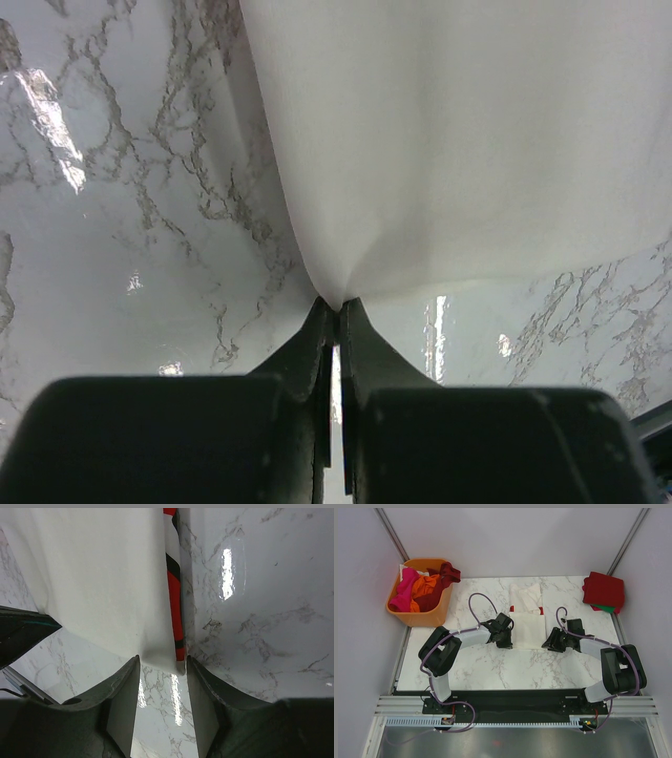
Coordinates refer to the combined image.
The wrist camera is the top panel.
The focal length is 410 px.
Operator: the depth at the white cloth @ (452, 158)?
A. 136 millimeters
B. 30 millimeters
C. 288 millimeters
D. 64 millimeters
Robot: A
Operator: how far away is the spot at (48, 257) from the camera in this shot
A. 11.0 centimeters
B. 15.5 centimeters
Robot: A
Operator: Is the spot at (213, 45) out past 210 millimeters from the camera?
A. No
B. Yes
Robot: A
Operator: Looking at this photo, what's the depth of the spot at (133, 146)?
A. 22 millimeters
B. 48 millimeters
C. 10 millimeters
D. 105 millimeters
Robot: D
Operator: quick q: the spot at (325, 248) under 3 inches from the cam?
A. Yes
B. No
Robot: B
